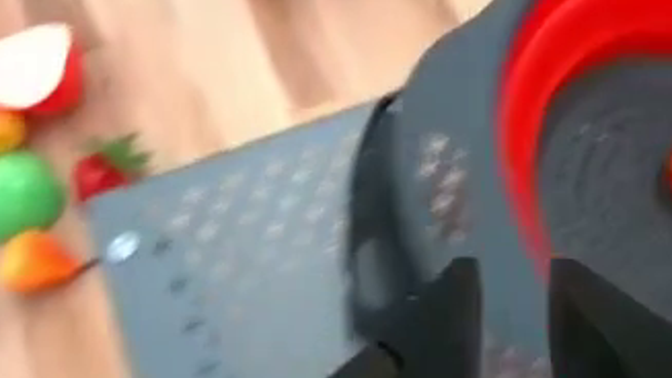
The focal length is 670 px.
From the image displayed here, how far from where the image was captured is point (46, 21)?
0.454 m

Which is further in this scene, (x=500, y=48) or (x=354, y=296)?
(x=354, y=296)

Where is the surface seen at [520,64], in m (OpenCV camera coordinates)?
(0.065, -0.043, 0.226)

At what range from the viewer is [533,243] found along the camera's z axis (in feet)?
0.594

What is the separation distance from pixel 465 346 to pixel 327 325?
17.9cm

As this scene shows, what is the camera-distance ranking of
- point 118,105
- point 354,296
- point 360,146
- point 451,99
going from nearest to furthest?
point 451,99, point 354,296, point 360,146, point 118,105

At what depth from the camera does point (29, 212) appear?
15.56 inches

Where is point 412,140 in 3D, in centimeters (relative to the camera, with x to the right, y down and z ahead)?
(2.2, -1.4, 19.1)

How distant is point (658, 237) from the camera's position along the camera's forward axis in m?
0.253

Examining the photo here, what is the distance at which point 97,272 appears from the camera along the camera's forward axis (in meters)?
0.400

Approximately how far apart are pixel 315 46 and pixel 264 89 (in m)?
0.045

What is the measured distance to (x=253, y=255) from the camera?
26.2 centimetres

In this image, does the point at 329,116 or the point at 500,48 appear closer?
the point at 500,48

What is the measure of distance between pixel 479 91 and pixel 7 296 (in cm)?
30.8

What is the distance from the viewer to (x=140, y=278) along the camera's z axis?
0.259m

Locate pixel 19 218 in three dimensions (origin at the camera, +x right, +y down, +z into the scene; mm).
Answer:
(-167, 16, 395)

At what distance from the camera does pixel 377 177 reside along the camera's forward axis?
259 mm

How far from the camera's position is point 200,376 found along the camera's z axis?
24.7 centimetres

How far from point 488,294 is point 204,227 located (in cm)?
12.8

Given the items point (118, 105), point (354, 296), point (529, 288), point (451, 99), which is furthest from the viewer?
point (118, 105)

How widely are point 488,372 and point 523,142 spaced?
84mm

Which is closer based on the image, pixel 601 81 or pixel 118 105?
pixel 601 81

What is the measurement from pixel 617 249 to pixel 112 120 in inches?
12.17
